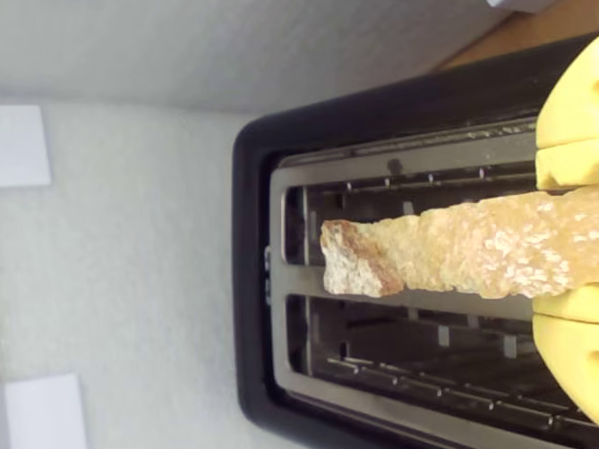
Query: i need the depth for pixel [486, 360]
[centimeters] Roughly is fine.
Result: approximately 47cm
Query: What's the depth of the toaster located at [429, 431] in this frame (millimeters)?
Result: approximately 381mm
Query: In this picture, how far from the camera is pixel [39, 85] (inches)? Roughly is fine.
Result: approximately 21in
